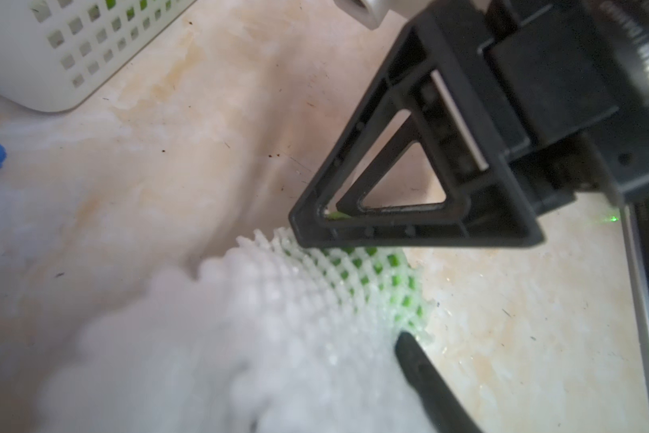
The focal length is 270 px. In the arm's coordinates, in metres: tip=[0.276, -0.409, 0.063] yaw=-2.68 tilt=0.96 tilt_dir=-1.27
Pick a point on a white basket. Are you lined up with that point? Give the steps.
White basket: at (49, 22)
Spot straight below the gripper: (313, 347)
Offset right in the picture: about -0.125 m
Offset up in the picture: about 0.112 m
Picture right, in the arm's axes = (cos(yaw), sin(yaw)) = (cos(-2.68), sin(-2.68)) = (-0.895, -0.445)
Picture up, in the arm's axes = (-sin(yaw), cos(yaw)) = (0.445, -0.895)
Move = offset right * picture right + offset up * picture up = -0.125 * (-0.895, -0.445) + 0.112 * (0.445, -0.895) = (0.162, -0.045) m
Target = tip + move = (0.276, -0.409) + (0.162, -0.045) = (0.438, -0.454) m
Distance to move = sqrt(0.162^2 + (-0.045)^2) = 0.168 m
Lined up (within 0.02 m)? 0.168 >= 0.02, so no
